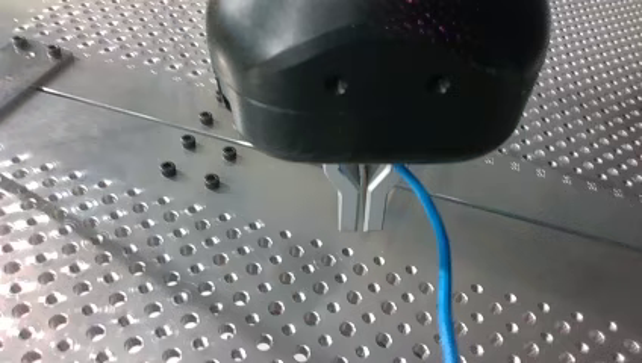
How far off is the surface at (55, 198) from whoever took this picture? The surface at (55, 198) appears at a camera distance of 28.6 centimeters.
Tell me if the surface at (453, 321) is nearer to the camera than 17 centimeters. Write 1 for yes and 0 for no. 0
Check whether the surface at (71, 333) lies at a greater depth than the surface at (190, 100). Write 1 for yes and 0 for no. 0
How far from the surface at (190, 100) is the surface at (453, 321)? The surface at (190, 100) lies at a distance from the surface at (453, 321) of about 25.4 centimeters.
